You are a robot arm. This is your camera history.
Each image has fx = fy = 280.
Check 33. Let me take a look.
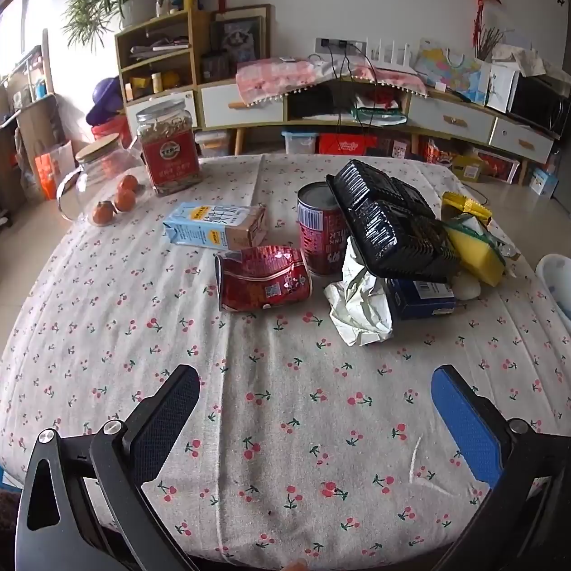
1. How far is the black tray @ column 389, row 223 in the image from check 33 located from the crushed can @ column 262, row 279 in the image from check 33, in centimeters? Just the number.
11.5
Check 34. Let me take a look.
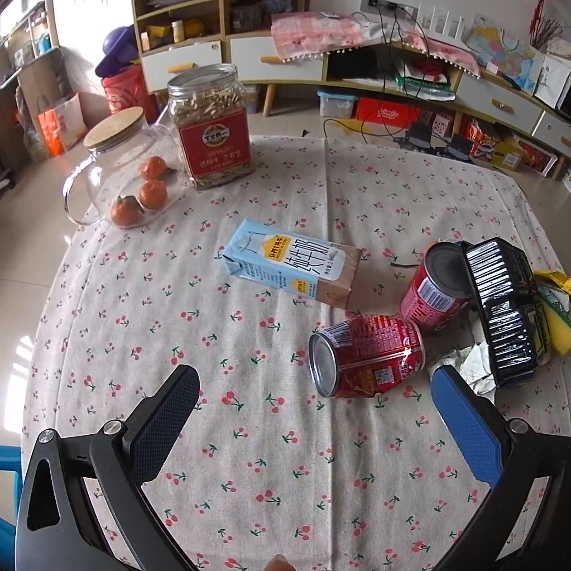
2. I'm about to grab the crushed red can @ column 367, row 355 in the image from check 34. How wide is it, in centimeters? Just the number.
6.2
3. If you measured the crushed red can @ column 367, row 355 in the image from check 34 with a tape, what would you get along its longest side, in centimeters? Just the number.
9.0
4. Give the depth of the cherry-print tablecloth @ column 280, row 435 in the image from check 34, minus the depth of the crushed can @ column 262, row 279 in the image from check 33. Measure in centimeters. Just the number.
-4.6
